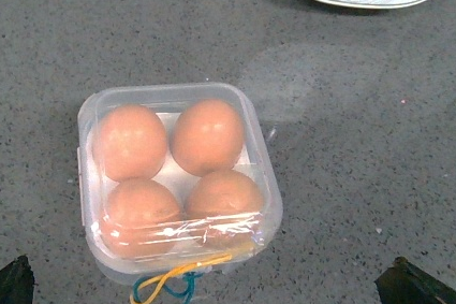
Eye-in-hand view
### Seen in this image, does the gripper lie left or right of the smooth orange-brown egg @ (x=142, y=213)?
right

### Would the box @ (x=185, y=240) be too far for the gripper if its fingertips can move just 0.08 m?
yes

